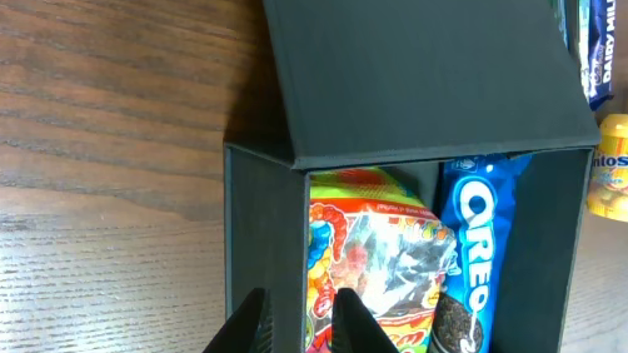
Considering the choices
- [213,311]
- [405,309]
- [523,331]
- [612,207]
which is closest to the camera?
[213,311]

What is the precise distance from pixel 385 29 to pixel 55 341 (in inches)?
8.24

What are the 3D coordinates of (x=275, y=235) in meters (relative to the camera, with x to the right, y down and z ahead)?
(-0.016, 0.025, 0.171)

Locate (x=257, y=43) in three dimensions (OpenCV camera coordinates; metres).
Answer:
(-0.030, -0.069, 0.207)

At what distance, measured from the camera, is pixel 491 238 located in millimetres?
268

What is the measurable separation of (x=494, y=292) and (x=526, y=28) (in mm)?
171

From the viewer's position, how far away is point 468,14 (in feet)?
0.692

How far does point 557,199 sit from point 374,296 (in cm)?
12.9

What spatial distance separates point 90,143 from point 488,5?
21.5cm

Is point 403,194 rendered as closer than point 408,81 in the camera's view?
No

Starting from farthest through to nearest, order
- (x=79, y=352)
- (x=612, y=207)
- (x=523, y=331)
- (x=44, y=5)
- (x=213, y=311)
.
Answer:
(x=612, y=207) > (x=523, y=331) > (x=213, y=311) > (x=79, y=352) > (x=44, y=5)

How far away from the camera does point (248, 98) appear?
0.211 meters

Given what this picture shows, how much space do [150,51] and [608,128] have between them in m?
0.391

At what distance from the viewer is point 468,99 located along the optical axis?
19.2 centimetres

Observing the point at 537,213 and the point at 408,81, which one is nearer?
the point at 408,81

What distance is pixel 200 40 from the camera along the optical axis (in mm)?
193

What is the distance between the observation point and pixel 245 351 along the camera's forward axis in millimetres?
65

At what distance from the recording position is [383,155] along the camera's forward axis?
0.158 metres

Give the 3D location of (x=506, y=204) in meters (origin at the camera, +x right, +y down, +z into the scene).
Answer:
(0.124, 0.018, 0.267)

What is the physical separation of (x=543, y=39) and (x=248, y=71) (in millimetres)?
172

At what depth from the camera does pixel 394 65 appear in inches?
6.89

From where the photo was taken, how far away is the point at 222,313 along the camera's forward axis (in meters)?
0.229

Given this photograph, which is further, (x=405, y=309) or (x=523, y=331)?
(x=523, y=331)
